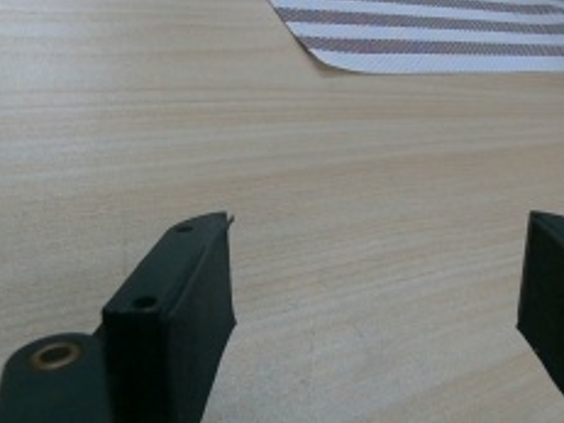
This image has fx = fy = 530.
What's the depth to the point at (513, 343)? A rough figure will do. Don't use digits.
one hundred fifty-five millimetres
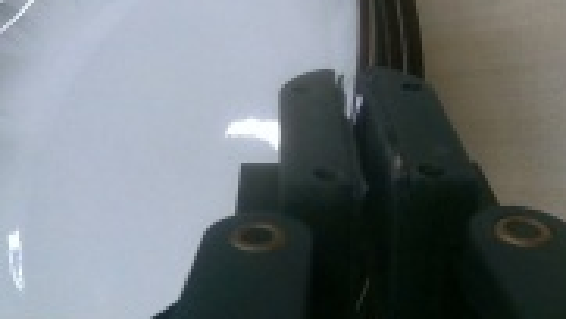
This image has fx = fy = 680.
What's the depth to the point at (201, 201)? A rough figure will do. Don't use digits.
one hundred eighty-six millimetres
